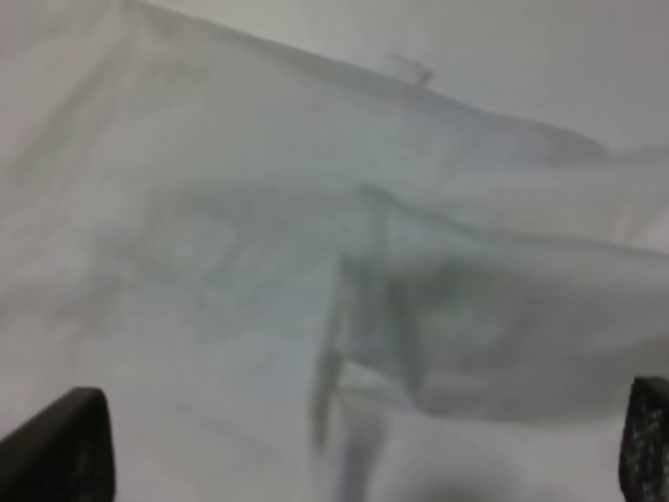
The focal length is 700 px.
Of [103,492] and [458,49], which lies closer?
[103,492]

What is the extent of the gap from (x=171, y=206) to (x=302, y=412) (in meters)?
0.087

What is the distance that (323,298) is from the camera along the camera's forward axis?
0.239m

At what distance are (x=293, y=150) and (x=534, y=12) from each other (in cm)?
9.3

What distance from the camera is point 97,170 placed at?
268 mm

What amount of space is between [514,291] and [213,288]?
0.104 meters

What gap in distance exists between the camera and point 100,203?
26.2 cm

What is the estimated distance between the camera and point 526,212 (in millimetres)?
221

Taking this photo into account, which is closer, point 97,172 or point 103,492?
point 103,492

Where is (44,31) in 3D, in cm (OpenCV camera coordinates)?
(-11.4, -8.6, 27.9)

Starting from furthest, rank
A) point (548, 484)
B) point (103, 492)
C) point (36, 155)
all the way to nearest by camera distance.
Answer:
point (36, 155) > point (548, 484) > point (103, 492)

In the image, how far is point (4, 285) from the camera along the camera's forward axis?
0.897 feet

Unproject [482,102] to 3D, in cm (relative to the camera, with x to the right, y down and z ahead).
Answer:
(4.9, -4.9, 23.3)

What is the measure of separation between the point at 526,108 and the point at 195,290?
0.130 metres

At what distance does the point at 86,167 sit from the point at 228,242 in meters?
0.068

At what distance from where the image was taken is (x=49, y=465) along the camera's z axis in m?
0.099

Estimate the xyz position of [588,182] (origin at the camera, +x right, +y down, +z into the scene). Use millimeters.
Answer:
(80, -21, 220)

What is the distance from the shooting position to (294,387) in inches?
9.47

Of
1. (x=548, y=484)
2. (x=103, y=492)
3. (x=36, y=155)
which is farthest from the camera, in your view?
(x=36, y=155)

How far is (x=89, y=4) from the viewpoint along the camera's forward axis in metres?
0.275

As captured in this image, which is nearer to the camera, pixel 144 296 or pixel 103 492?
pixel 103 492

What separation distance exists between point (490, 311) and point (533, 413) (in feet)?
0.109

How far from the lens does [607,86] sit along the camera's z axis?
0.734 ft
